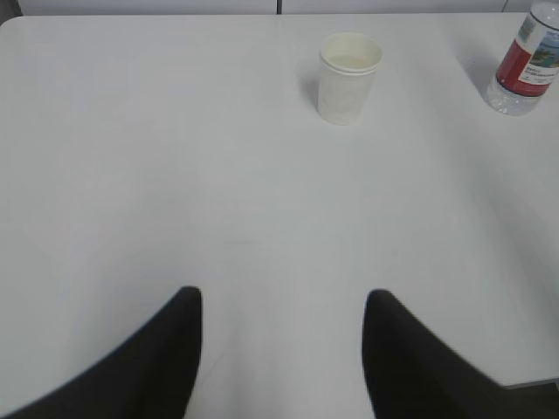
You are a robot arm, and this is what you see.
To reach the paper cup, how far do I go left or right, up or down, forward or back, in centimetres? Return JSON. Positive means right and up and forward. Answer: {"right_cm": 7.8, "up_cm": 4.3, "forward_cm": 42.9}
